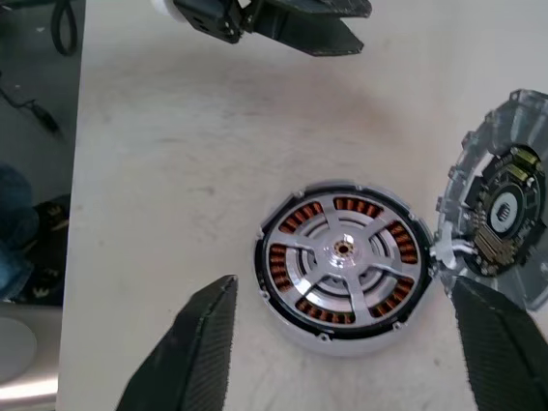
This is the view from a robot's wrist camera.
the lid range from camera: 13.7 cm
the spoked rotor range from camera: 18.7 cm
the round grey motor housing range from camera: 17.1 cm
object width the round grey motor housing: 8.6 cm
